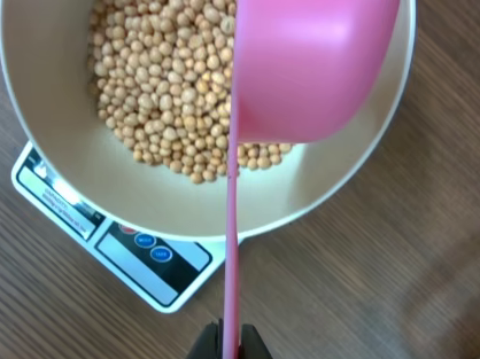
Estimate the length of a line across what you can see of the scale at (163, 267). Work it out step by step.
True size ≈ 14.9 cm
Edge pixels: (13, 184), (202, 283)
Apparent size = sqrt((202 - 13)^2 + (283 - 184)^2) = 213 px
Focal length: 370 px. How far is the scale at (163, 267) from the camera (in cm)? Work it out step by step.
Depth = focal length * true size / apparent size = 370 * 14.9 / 213 = 25.9 cm
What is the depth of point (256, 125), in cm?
12.1
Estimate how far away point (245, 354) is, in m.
0.074
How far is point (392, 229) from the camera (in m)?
0.252
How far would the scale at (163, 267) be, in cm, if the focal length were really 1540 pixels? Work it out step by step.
Depth = focal length * true size / apparent size = 1540 * 14.9 / 213 = 107.7 cm
